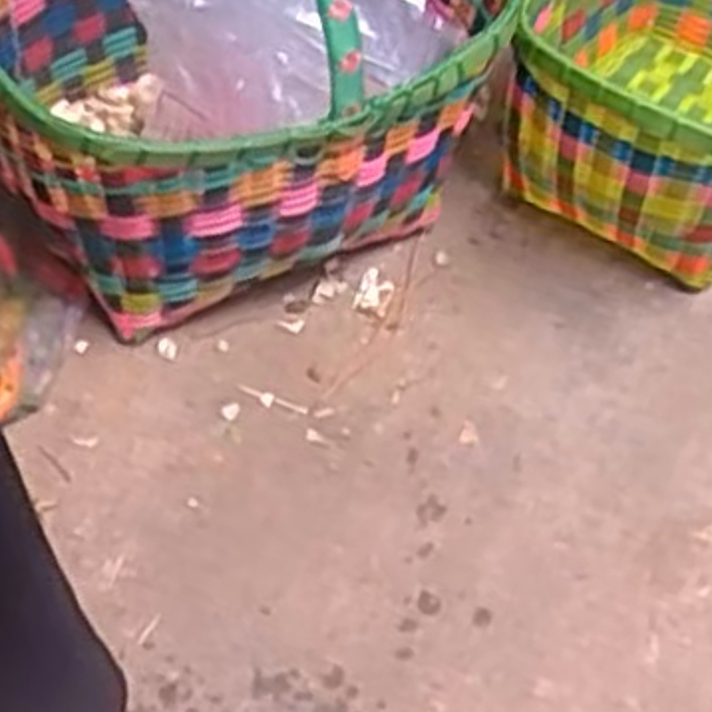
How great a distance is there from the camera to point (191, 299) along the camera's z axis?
91.8cm

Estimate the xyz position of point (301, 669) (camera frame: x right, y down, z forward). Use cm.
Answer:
(-3.4, 18.8, 82.4)

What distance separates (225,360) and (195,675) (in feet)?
0.756

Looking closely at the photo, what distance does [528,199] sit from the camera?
3.449 feet

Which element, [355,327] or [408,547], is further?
[355,327]

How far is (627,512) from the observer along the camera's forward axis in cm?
91.6

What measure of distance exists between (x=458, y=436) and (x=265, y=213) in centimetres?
21.0

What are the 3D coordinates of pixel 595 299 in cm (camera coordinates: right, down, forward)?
(18.0, -4.4, 101.9)

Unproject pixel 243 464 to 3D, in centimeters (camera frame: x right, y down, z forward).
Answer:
(-7.7, 7.3, 91.2)

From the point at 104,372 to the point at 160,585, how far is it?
166mm

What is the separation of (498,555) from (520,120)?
315 mm

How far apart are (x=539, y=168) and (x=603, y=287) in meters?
0.107

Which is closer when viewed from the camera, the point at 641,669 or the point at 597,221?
the point at 641,669

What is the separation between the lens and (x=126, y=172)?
0.786 m

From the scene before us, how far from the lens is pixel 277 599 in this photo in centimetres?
84.8

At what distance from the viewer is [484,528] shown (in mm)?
900

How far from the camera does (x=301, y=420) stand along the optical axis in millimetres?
933

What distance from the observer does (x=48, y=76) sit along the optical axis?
1010mm

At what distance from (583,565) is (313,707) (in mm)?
203

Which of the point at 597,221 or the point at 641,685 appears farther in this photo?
the point at 597,221

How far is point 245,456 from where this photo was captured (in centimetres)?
91.5
